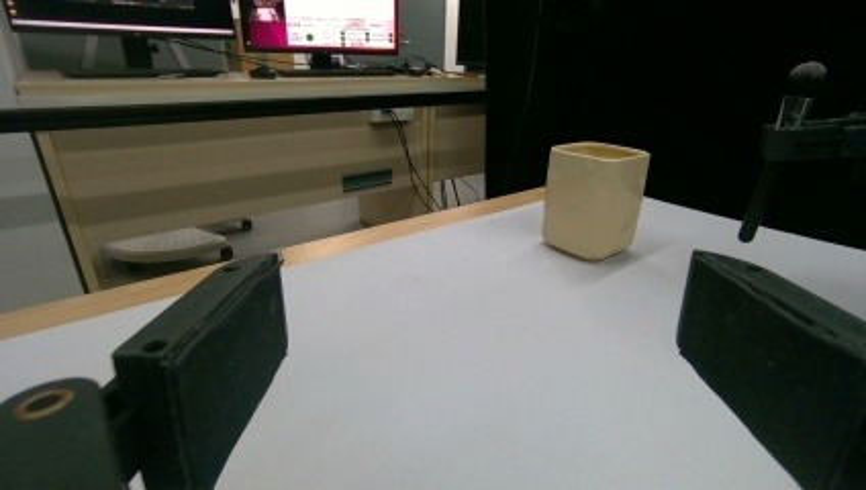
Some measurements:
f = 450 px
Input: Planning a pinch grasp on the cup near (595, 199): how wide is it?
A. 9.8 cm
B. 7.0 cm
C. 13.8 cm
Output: A. 9.8 cm
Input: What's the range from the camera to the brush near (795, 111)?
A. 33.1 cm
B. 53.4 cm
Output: A. 33.1 cm
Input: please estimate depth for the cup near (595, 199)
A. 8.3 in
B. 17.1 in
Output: B. 17.1 in
